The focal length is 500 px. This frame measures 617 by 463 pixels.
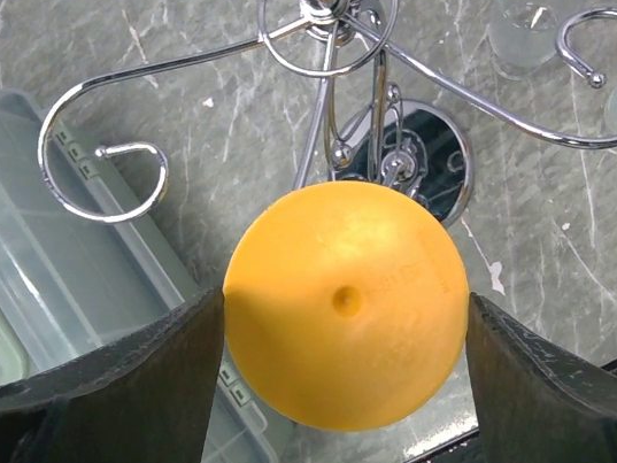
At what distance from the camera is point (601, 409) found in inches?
2.44

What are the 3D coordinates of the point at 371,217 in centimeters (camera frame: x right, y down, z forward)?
(1.9, -0.4, 14.6)

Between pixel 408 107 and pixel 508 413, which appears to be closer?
pixel 508 413

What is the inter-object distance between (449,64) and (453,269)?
41.8 centimetres

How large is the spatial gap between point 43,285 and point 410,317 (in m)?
0.301

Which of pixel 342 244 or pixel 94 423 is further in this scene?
pixel 342 244

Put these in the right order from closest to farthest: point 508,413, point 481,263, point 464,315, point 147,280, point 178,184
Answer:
point 508,413 → point 464,315 → point 147,280 → point 481,263 → point 178,184

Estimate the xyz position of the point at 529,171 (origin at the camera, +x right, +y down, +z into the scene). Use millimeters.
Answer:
(219, -60, 472)

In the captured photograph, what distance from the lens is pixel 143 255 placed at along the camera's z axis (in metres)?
0.448

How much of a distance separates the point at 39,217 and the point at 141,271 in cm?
8.7

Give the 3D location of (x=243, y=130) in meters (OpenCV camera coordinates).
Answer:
(-0.069, -0.110, 0.554)

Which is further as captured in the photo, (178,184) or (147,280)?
(178,184)

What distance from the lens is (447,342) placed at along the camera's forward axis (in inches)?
5.47

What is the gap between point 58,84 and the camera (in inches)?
24.38

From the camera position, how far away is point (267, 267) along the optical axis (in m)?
0.149

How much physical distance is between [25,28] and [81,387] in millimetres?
685

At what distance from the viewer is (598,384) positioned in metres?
0.076

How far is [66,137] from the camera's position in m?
0.475

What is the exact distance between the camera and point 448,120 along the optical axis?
1.576 feet

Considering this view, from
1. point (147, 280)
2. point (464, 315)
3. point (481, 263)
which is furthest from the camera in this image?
point (481, 263)

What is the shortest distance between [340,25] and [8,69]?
0.584 m

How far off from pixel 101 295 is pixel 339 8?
289mm

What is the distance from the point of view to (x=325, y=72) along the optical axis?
19.6 centimetres
